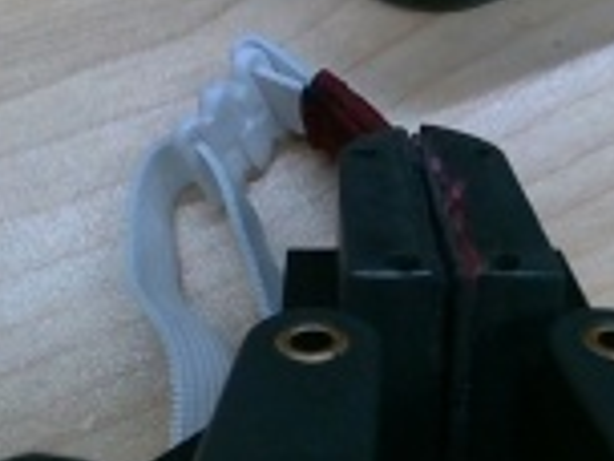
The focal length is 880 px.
<question>Along the viewing direction, how far away is the spot at (183, 220)? [cm] Number only.</question>
<answer>12.1</answer>
<question>Estimate the camera's range to the spot at (94, 272). [cm] Number only.</question>
<answer>11.8</answer>
<question>What's the depth to the spot at (531, 374)? [cm] Number only.</question>
<answer>7.8</answer>
<question>What is the depth value of the spot at (34, 446)? [cm] Number only.</question>
<answer>11.2</answer>
<question>From where the camera is, is the spot at (74, 38) the more distant one compared to the spot at (450, 159)?</question>
<answer>Yes</answer>
